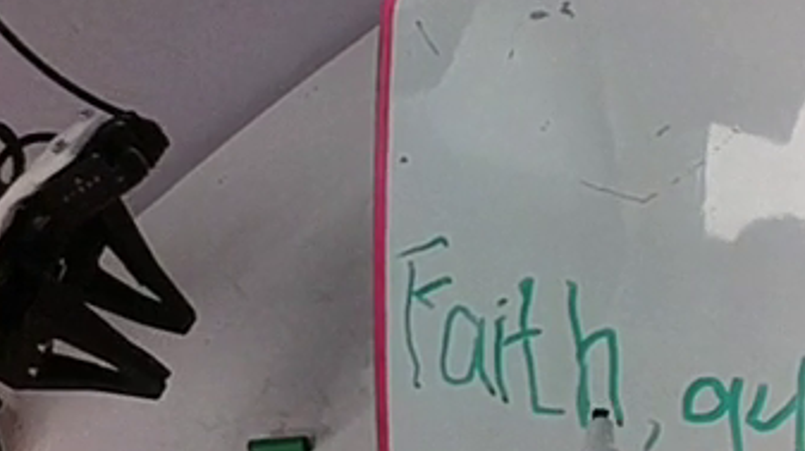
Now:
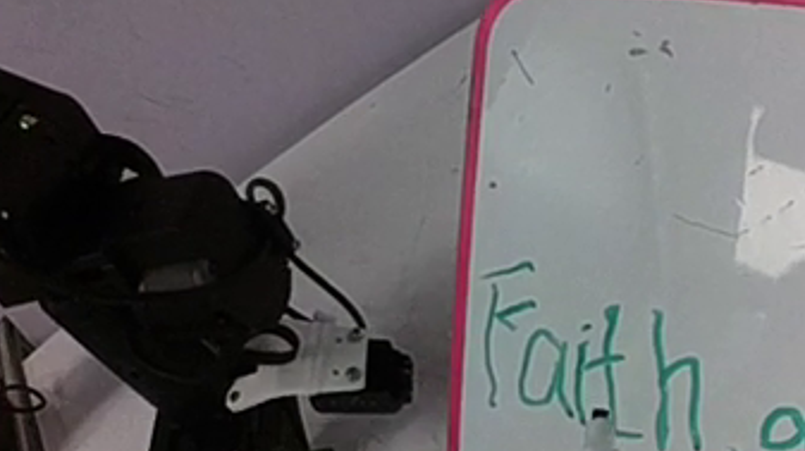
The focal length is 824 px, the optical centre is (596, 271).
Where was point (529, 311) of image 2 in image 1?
[445, 288]
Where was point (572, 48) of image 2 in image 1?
[473, 15]
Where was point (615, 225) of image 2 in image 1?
[524, 195]
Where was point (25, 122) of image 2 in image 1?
moved
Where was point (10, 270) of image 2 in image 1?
moved
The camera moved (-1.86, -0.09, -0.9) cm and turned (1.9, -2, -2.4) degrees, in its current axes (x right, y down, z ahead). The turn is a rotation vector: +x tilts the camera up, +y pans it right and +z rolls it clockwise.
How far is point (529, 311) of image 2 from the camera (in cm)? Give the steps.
Same point in image 1: (445, 288)
Lens distortion: small
Corrected for the turn = (445, 288) rotated by (-1.9, 2, 2.4) degrees = (473, 309)
Parallax in x = 473 - 529 = -56 px
Pixels from centre = 473 - 596 = -123 px
Depth = (focal length * move right - pixels from centre * move ahead) / parallax = (824 * (-1.86) - (-123) * (-0.9)) / (-56) = (-1532.64 - 110.7) / (-56) = -1643.34 / (-56) = 29.3 cm
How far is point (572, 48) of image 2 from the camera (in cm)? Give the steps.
Same point in image 1: (473, 15)
Lens distortion: too large to triangulate
Depth ~ 26.0 cm
